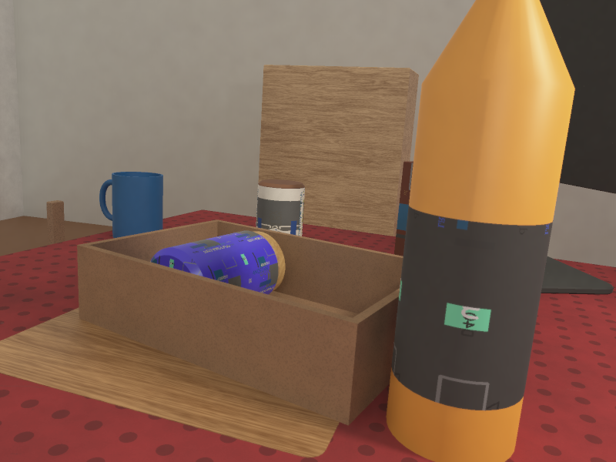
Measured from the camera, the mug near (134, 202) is 81 cm away.
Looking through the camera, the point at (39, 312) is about 51 cm away.
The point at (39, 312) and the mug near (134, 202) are 32 cm apart.
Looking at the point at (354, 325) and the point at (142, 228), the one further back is the point at (142, 228).
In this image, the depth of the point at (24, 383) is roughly 38 cm.
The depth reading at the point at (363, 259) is 54 cm.
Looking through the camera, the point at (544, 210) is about 29 cm away.
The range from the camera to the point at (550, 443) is 35 cm.
